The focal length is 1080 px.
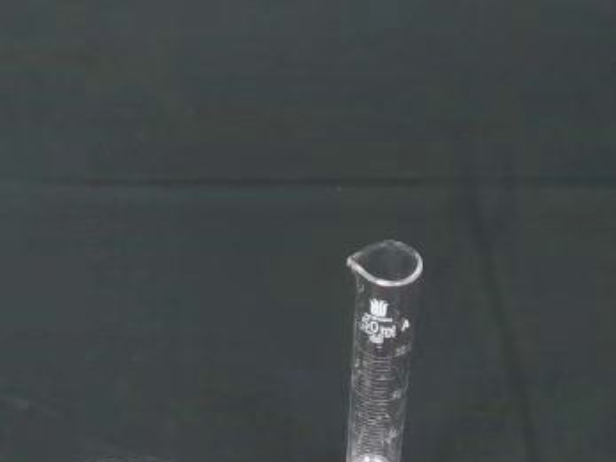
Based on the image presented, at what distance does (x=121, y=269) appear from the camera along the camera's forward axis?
2.385 feet

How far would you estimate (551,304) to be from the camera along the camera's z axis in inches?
27.88

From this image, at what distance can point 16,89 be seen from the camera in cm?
88.6

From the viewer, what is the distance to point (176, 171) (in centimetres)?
80.8

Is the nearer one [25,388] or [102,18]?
[25,388]

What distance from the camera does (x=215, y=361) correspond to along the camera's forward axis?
66.5cm

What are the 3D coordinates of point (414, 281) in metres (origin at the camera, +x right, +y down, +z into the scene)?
(0.044, 0.021, 0.442)

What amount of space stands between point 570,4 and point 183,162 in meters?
0.42

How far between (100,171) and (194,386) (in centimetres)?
22.5

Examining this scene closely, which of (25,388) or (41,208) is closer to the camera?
(25,388)

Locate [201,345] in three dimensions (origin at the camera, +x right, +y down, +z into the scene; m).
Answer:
(-0.066, 0.072, 0.675)

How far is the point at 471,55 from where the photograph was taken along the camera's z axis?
939 mm

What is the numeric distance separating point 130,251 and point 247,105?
0.19 metres

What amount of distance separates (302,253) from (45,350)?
0.602 ft

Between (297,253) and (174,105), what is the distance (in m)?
0.20

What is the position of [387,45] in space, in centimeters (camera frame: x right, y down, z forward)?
(7.0, -16.3, 95.1)

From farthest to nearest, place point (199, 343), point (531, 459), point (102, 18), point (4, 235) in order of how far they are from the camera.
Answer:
point (102, 18)
point (4, 235)
point (199, 343)
point (531, 459)

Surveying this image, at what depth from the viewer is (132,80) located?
2.953 ft

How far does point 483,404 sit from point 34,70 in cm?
48.7

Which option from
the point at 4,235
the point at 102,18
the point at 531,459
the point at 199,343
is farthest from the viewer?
the point at 102,18

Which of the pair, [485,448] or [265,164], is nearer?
[485,448]

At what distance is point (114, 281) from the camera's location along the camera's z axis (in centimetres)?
71.8

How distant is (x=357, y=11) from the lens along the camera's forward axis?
0.99 m
